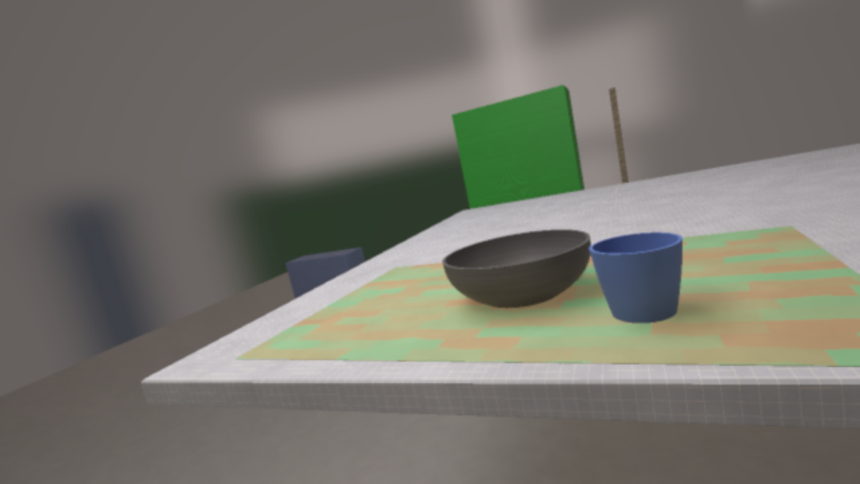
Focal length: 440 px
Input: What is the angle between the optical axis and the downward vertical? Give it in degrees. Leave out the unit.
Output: 81
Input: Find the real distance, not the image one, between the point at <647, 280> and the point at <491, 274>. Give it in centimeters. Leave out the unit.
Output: 13
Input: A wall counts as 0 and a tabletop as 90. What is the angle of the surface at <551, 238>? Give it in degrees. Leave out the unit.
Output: 7
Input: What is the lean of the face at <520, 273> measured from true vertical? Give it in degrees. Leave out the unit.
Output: 6
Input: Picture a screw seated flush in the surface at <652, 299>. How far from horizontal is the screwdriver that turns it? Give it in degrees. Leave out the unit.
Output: 11
